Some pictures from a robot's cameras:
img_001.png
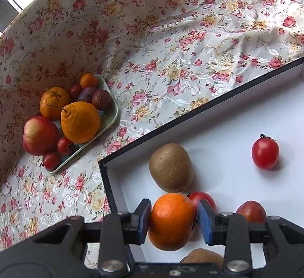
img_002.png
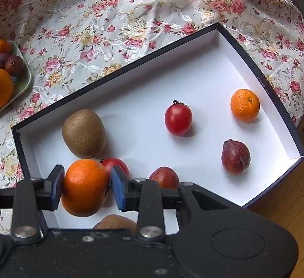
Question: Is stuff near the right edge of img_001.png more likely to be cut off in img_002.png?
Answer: No

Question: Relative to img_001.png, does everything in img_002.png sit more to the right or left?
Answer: Left

